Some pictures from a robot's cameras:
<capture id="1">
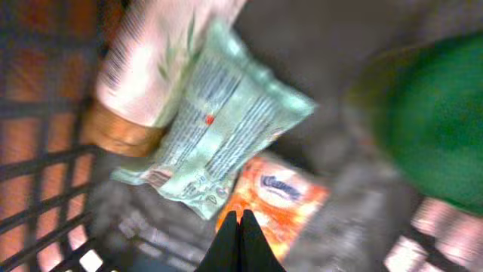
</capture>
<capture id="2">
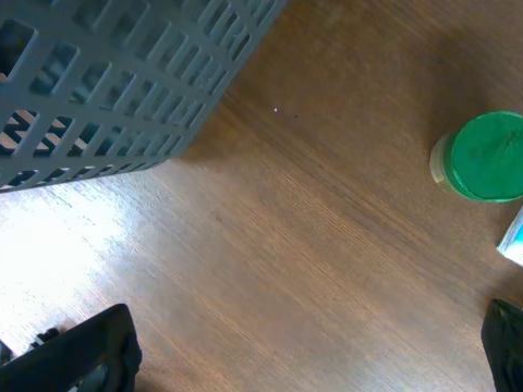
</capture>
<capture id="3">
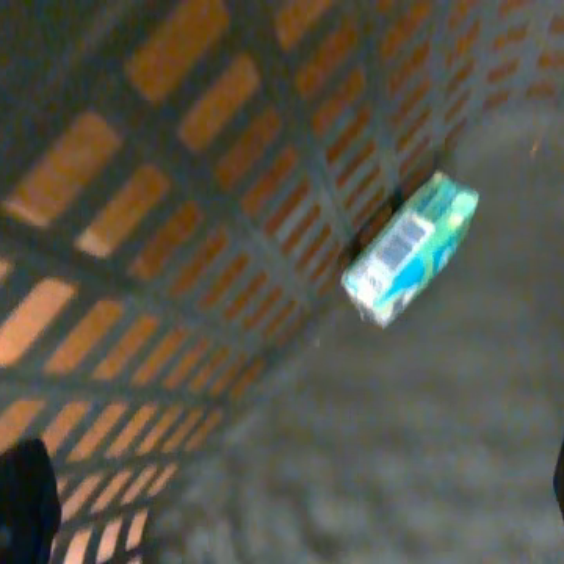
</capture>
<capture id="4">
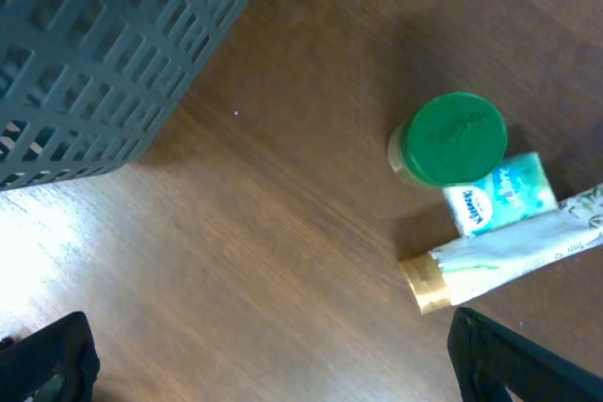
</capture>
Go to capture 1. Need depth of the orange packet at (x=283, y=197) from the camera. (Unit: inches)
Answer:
6.6 inches
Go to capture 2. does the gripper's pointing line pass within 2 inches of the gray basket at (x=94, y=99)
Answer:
no
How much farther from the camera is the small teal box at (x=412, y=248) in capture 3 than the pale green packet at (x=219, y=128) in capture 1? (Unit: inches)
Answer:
3.5 inches
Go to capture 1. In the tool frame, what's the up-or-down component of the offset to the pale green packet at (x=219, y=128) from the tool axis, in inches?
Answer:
0.4 inches up
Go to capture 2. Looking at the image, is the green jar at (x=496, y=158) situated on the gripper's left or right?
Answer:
right
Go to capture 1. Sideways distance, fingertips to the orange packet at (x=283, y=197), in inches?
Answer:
1.1 inches right
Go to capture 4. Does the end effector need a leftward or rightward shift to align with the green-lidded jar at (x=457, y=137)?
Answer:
right
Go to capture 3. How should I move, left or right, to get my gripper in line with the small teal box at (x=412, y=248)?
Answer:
right
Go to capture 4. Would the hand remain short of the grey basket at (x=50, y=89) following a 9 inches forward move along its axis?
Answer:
no
